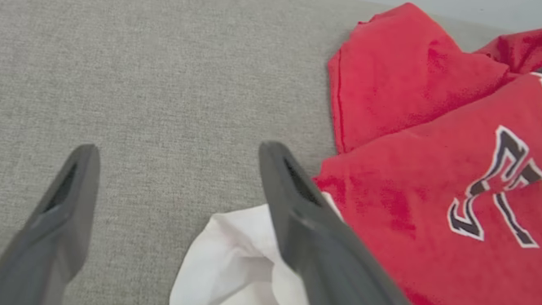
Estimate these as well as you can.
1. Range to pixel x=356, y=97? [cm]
28.5 cm
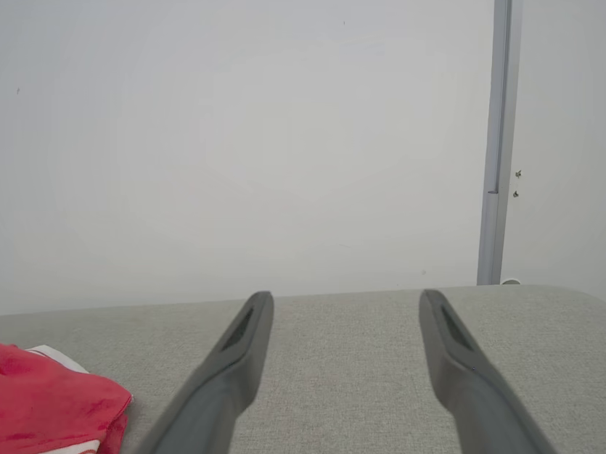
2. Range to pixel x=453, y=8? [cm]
56.3 cm
